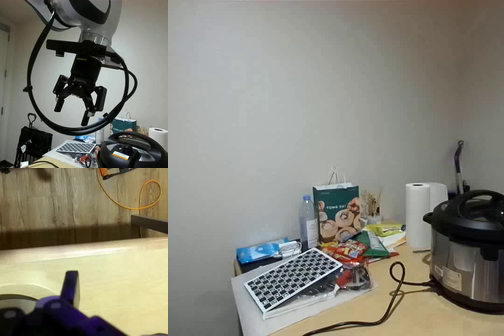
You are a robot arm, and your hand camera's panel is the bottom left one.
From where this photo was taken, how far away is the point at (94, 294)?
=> approximately 23.8 in
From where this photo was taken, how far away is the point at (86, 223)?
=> approximately 53.7 in
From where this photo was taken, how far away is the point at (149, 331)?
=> approximately 25.8 in
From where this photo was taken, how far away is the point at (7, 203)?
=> approximately 49.6 in
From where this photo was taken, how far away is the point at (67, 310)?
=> approximately 4.4 in
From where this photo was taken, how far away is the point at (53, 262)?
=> approximately 22.5 in
